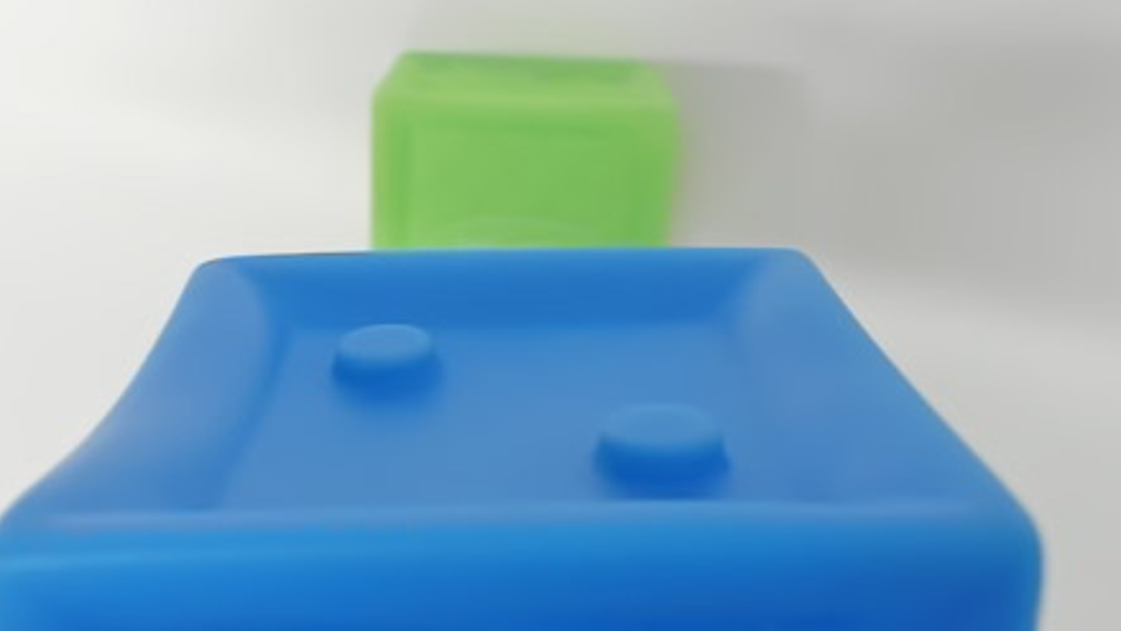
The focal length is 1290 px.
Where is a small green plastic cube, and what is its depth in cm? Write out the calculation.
Pixel: (499, 152)
Edge pixels: (374, 150), (675, 150)
Size in pixels = 675 - 374 = 301 px
True size: about 5.4 cm
Distance = focal length * true size / size in pixels = 1290 * 5.4 / 301 = 23.1 cm
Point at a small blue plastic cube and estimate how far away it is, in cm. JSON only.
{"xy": [453, 568], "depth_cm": 7.0}
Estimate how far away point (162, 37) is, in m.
0.27
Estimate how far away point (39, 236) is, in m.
0.29
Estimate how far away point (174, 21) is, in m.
0.27
